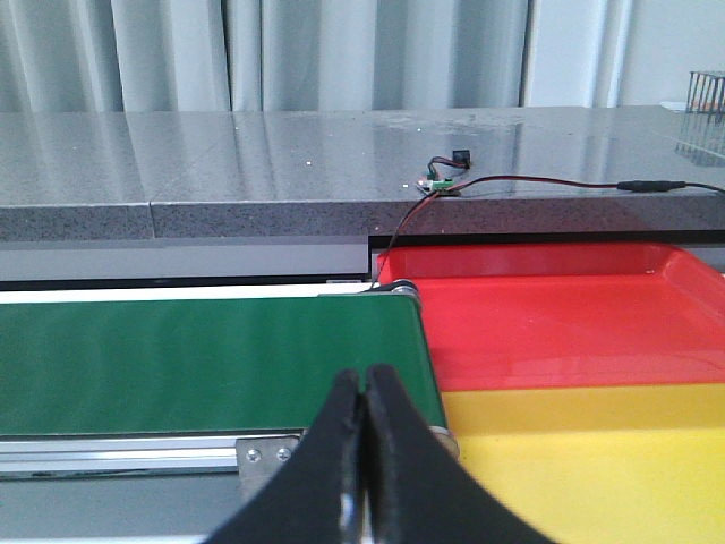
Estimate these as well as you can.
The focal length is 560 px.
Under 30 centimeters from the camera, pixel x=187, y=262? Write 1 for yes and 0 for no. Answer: 0
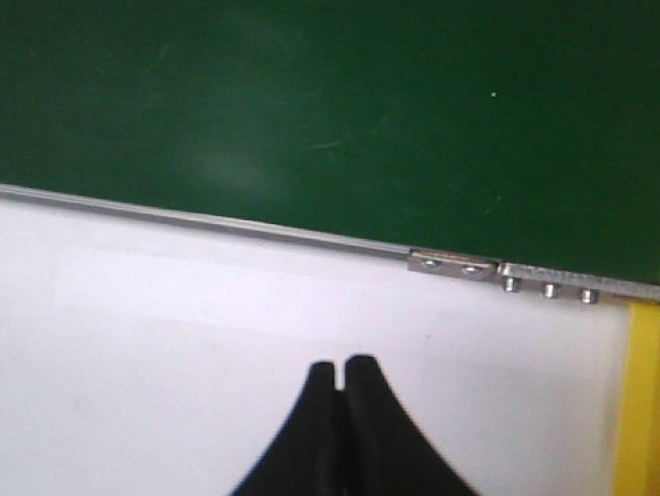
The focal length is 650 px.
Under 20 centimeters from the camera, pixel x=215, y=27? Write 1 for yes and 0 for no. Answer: 0
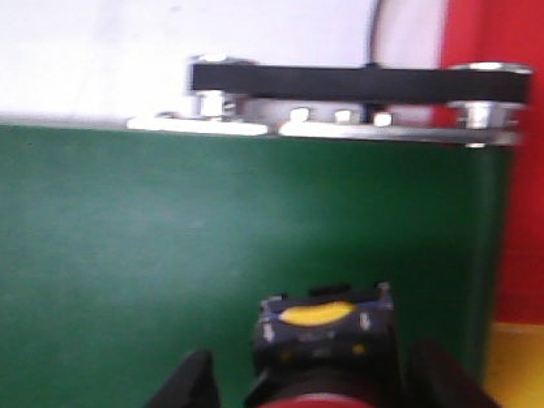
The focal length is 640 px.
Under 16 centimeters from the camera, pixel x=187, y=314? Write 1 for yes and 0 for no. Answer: 0
